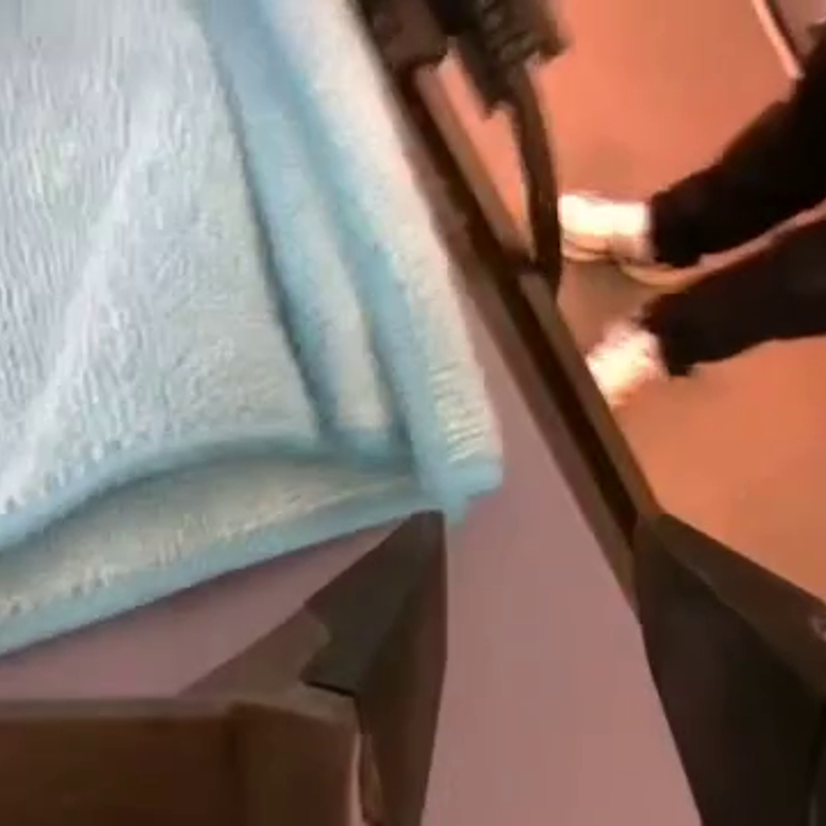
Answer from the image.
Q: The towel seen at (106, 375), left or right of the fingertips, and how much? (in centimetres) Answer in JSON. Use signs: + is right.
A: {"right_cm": -7.4}
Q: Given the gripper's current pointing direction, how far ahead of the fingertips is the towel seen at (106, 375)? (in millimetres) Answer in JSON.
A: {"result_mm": 26}
